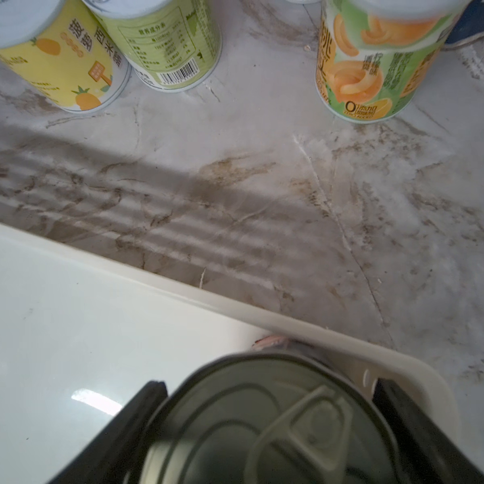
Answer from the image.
Q: left or right of the gripper, the white-lidded can at column 165, row 34?
(A) right
(B) left
A: (B) left
Q: The white-lidded can at column 165, row 34 relative to the end effector axis, up/down, as seen from the wrist camera?
(A) up: 11.9 cm
(B) down: 11.9 cm
A: (A) up: 11.9 cm
Q: How far forward of the tool tip is the white-lidded can at column 165, row 34, along the tool axis?
(A) 7.1 cm
(B) 1.8 cm
(C) 3.6 cm
(D) 14.0 cm
A: (D) 14.0 cm
